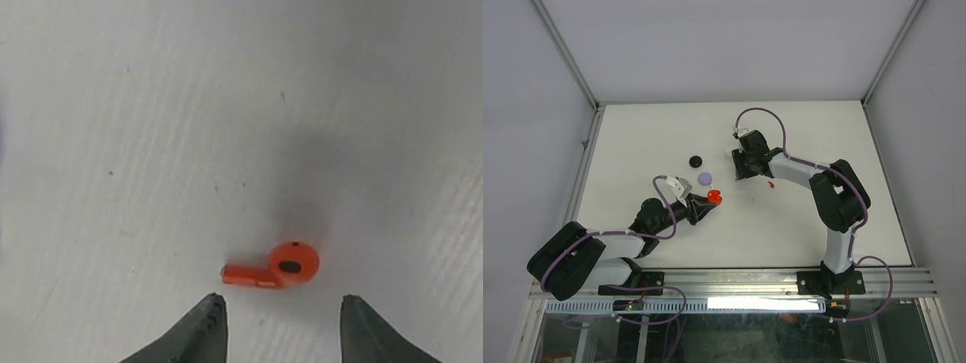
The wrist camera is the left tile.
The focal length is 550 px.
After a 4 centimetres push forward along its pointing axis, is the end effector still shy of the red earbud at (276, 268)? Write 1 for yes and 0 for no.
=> 0
